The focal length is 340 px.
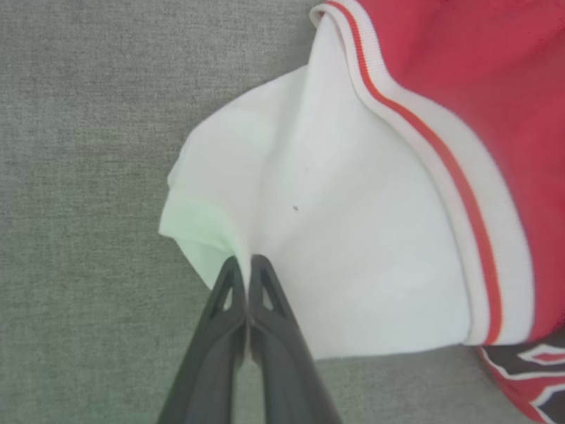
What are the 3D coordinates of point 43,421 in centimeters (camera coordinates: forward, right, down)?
(13.0, -9.7, 8.6)

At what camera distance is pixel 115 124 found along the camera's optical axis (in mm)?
149

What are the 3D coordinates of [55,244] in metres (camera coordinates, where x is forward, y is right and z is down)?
(0.137, -0.096, 0.014)

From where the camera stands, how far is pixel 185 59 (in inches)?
6.32

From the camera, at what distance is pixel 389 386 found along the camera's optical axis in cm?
16.6

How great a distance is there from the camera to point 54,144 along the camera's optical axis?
0.141m

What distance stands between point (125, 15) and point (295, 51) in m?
0.085

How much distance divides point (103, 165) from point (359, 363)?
146 mm

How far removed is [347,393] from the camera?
0.526 ft

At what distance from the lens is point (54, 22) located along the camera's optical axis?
148 mm

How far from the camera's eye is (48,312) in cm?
13.4

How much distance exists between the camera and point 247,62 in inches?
6.61

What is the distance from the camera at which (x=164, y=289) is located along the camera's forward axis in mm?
145

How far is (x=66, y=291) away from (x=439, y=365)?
0.573 feet

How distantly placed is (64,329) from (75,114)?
0.093 metres

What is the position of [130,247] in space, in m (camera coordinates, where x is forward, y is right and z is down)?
(0.144, -0.066, 0.015)

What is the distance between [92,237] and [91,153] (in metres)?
0.037

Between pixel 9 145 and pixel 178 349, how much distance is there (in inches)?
4.53
